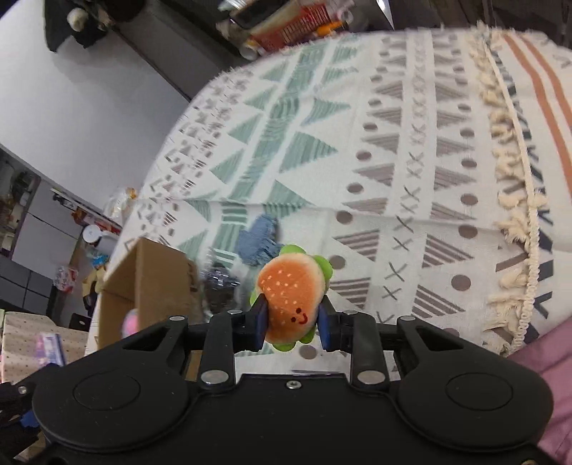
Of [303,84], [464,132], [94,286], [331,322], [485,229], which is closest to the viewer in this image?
[331,322]

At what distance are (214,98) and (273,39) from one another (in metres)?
0.21

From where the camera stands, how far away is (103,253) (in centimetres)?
132.4

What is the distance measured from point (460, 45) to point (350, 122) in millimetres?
251

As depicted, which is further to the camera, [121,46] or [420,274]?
[121,46]

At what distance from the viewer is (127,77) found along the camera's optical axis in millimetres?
1145

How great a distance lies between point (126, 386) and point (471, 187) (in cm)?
28.4

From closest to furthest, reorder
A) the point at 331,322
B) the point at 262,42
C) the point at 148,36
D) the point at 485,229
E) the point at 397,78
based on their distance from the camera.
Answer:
the point at 331,322 < the point at 485,229 < the point at 397,78 < the point at 262,42 < the point at 148,36

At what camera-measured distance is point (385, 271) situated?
23.1 centimetres

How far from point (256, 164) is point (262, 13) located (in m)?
0.41

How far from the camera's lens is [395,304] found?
214 mm

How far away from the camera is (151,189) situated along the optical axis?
56.2 cm

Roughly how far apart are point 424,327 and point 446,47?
0.44m

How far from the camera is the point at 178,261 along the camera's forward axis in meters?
0.31

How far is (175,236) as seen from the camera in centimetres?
43.1

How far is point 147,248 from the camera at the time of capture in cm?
28.4

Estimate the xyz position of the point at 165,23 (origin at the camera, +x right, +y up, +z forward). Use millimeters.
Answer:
(-398, 659, 558)

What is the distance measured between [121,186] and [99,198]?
157mm

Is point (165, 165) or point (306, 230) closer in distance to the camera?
point (306, 230)

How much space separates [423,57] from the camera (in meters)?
0.30

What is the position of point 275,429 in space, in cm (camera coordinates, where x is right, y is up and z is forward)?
(-0.4, -3.7, 4.1)

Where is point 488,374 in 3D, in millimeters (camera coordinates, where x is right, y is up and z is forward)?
(49, -35, 47)

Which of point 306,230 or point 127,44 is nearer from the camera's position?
point 306,230
